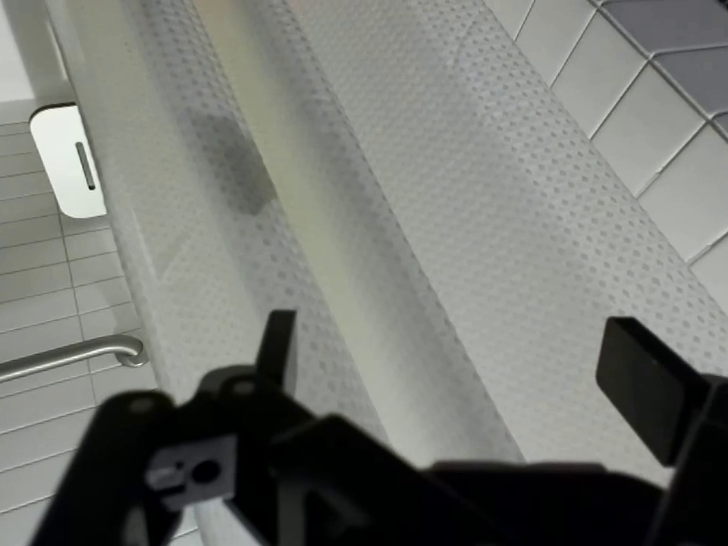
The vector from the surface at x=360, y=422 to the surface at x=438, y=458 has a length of four centimetres.
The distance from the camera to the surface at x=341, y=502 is eight centimetres.
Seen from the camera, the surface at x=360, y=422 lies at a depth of twenty-two centimetres.
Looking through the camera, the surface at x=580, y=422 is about thirty-two centimetres away.
